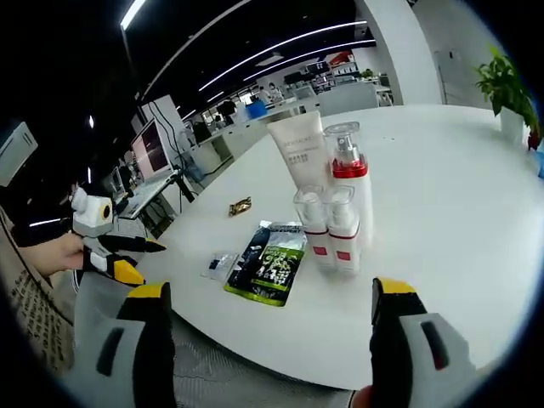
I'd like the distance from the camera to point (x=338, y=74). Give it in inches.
142.0

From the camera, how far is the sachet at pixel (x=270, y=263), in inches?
10.3

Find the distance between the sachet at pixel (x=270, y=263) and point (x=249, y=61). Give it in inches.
218.8

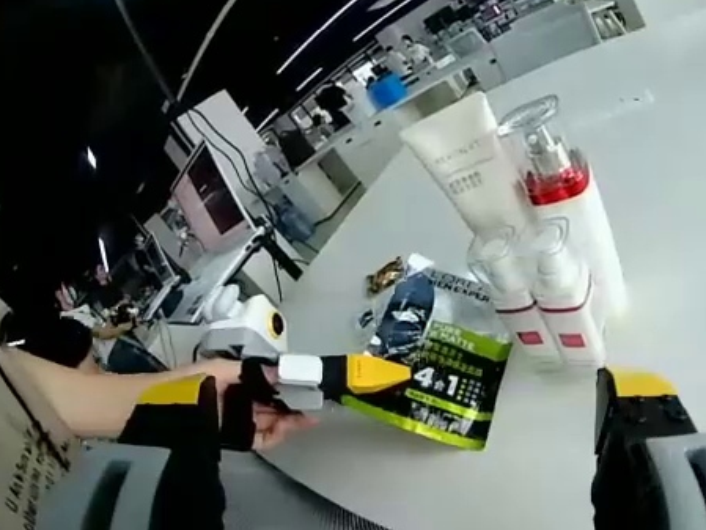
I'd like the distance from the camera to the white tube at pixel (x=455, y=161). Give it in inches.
7.2

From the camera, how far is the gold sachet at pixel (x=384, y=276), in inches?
18.8

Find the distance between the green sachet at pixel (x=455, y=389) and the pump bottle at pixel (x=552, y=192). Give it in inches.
6.2

